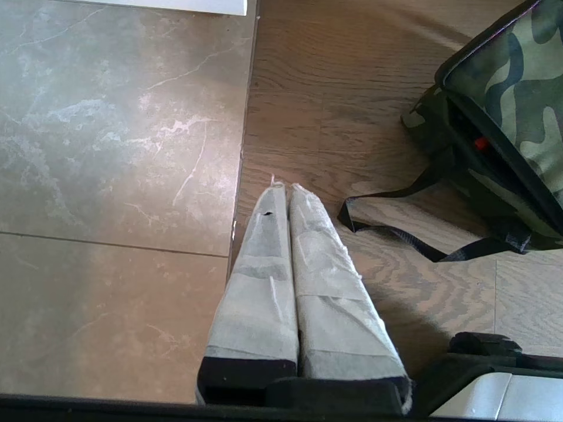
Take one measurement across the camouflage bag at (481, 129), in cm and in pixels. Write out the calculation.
Actual span ≈ 30.7 cm
Opposite edges: (481, 33), (481, 255)
Span in pixels = 255 - 33 = 222 px
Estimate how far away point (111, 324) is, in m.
0.596
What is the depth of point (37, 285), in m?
0.603
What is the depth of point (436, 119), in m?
0.533
